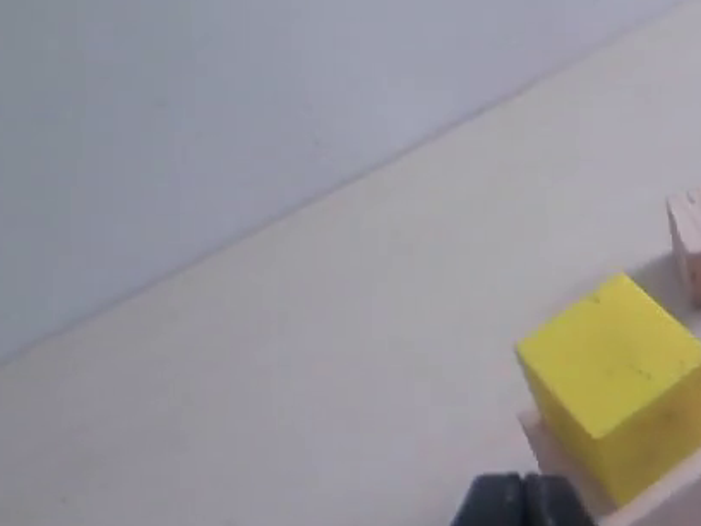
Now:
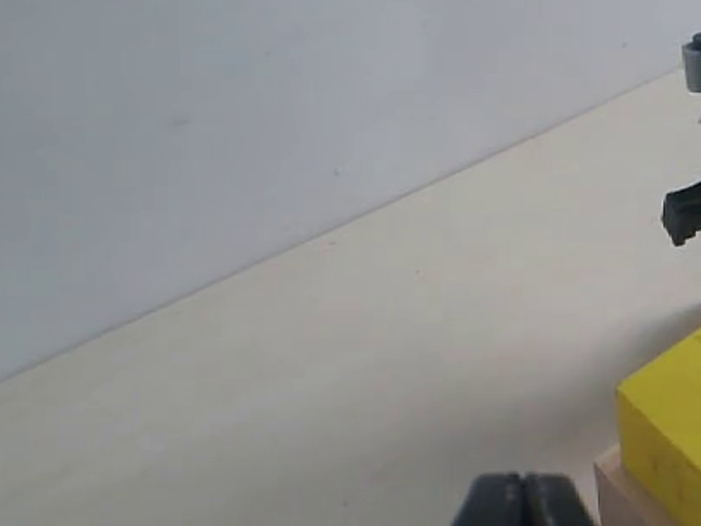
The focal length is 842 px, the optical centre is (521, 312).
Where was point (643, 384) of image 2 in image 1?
[538, 343]
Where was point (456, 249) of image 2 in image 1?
[429, 216]
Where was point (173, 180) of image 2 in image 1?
[157, 163]
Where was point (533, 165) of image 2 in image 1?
[507, 131]
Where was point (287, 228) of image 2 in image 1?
[271, 203]
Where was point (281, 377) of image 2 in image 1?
[263, 343]
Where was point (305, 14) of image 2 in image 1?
out of view
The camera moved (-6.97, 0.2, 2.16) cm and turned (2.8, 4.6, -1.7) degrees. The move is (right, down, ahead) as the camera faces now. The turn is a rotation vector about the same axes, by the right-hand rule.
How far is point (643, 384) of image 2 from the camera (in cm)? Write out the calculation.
Same point in image 1: (538, 343)
Lens distortion: small
Without the rotation = (538, 343) rotated by (-2.8, -4.6, 1.7) degrees = (469, 384)
Parallax in x = 469 − 643 = -174 px
Pixels from centre = 469 − 521 = -52 px
Depth = (focal length × move right − pixels from centre × move ahead) ÷ parallax = (842 × (-6.97) − (-52) × 2.16) ÷ (-174) = (-5868.74 − (-112.32)) ÷ (-174) = -5756.42 ÷ (-174) = 33.1 cm
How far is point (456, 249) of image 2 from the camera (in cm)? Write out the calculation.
Same point in image 1: (429, 216)
Lens distortion: small
Without the rotation = (429, 216) rotated by (-2.8, -4.6, 1.7) degrees = (363, 253)
Parallax in x = 363 − 456 = -93 px
Pixels from centre = 363 − 521 = -158 px
Depth = (focal length × move right − pixels from centre × move ahead) ÷ parallax = (842 × (-6.97) − (-158) × 2.16) ÷ (-93) = (-5868.74 − (-341.28)) ÷ (-93) = -5527.46 ÷ (-93) = 59.4 cm
